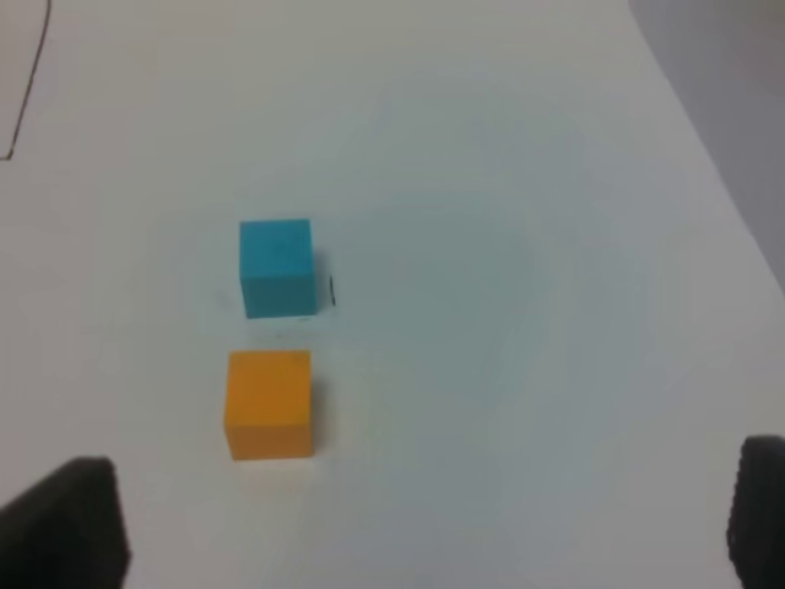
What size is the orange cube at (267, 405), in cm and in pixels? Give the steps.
Actual size ≈ 5.3 cm
Edges: (266, 352), (269, 458)
Size in pixels = sqrt((269 - 266)^2 + (458 - 352)^2) = 106 px
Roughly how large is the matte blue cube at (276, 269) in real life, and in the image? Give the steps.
Actual size ≈ 5.4 cm
Edges: (273, 221), (280, 315)
Size in pixels = sqrt((280 - 273)^2 + (315 - 221)^2) = 94 px
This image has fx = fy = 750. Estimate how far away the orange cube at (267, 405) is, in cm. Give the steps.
Distance from the camera = focal length * actual size / size in pixels = 750 * 5.3 / 106 = 37.5 cm
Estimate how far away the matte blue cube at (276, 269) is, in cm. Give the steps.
Distance from the camera = focal length * actual size / size in pixels = 750 * 5.4 / 94 = 43.1 cm
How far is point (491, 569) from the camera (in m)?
0.352
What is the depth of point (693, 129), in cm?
57.1
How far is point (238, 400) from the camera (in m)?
0.358
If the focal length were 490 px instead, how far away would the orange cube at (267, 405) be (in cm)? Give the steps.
Distance from the camera = focal length * actual size / size in pixels = 490 * 5.3 / 106 = 24.5 cm
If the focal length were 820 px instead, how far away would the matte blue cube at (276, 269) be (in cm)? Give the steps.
Distance from the camera = focal length * actual size / size in pixels = 820 * 5.4 / 94 = 47.1 cm
